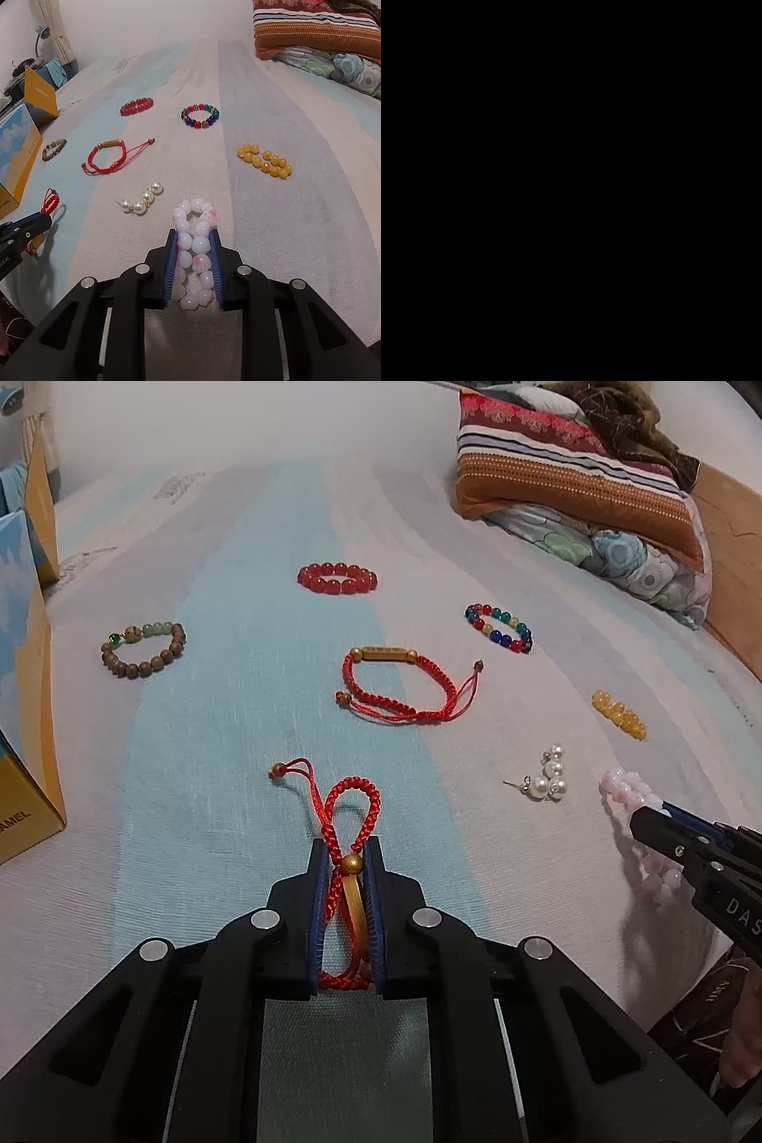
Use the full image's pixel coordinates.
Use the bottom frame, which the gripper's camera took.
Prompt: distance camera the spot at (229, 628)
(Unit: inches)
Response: 8.5 inches

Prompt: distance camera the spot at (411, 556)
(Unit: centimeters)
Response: 39.9 centimeters

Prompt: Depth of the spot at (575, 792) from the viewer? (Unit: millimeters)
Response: 184 millimeters

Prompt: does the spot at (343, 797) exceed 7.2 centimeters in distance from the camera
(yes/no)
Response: Yes

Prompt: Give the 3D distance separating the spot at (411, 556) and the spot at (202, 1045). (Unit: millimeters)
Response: 475 millimeters

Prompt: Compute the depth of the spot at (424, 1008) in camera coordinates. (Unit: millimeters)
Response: 105 millimeters

